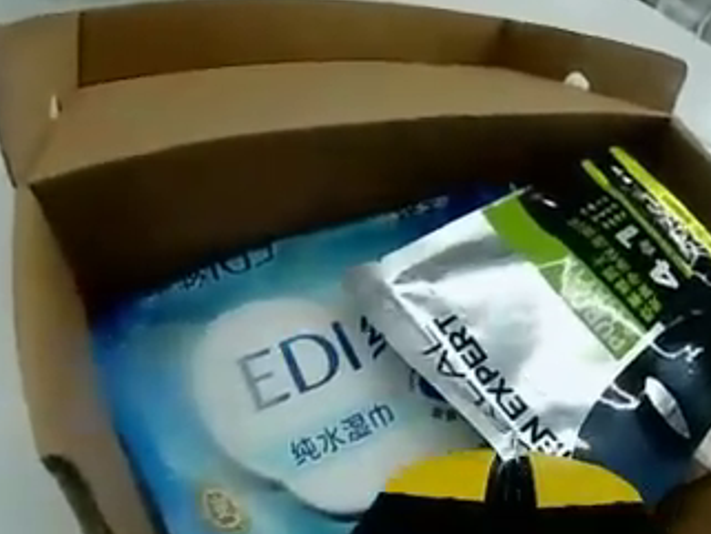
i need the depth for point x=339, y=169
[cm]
14.5 cm

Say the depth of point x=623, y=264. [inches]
5.9 in

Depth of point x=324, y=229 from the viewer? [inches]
6.5 in

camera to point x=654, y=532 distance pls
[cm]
6.0 cm

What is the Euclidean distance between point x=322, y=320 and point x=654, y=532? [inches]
4.4 in

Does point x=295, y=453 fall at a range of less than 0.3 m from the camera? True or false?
true

